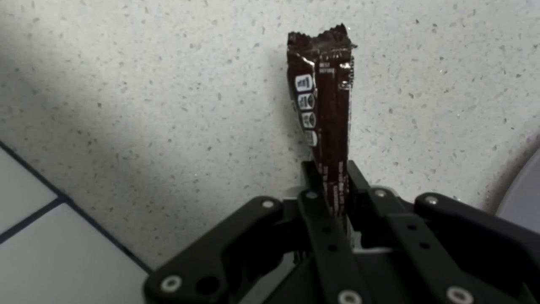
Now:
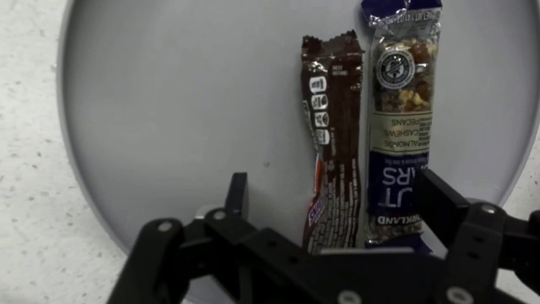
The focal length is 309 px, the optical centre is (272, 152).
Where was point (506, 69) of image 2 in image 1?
out of view
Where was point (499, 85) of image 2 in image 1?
out of view
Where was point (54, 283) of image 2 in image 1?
out of view
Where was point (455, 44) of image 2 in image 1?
out of view
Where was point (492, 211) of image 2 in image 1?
on the gripper
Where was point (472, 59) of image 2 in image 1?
out of view
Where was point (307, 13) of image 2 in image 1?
out of view
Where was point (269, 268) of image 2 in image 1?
on the gripper
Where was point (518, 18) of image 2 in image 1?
out of view
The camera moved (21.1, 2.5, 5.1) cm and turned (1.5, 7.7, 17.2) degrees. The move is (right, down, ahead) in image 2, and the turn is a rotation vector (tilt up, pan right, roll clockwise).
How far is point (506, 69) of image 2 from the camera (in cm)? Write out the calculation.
In image 1: out of view, so can't triangulate
Estimated depth ≈ 19.1 cm
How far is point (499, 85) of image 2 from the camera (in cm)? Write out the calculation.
In image 1: out of view, so can't triangulate
Estimated depth ≈ 19.3 cm
